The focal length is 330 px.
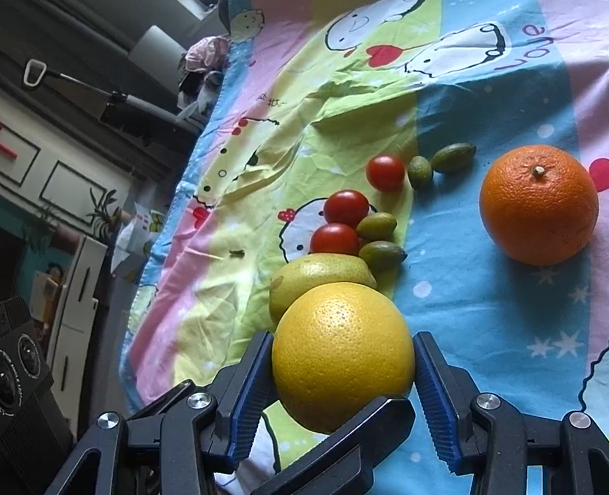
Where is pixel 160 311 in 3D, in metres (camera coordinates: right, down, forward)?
(-0.181, 0.078, 0.372)

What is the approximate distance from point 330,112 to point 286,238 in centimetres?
12.2

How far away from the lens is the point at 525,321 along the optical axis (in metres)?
0.134

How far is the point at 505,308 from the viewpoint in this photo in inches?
5.70

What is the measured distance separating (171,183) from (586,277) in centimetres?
196.1

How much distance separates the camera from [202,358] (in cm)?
29.1

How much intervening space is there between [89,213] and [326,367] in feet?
8.285

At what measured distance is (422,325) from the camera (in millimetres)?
174

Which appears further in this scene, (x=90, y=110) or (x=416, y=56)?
(x=90, y=110)

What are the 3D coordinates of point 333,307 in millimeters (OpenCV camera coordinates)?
(9, 19, 104)

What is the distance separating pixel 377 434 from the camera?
0.078 m

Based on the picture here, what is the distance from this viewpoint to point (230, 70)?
547 millimetres

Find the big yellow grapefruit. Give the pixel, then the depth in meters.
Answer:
[344,353], 0.093 meters

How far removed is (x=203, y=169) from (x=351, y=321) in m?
0.419

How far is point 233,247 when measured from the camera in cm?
33.7

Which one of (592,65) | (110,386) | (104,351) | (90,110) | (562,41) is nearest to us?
(592,65)

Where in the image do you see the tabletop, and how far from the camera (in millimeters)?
(531, 317), 133 millimeters

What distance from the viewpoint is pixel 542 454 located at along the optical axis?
0.174 feet

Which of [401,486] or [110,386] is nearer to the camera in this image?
[401,486]
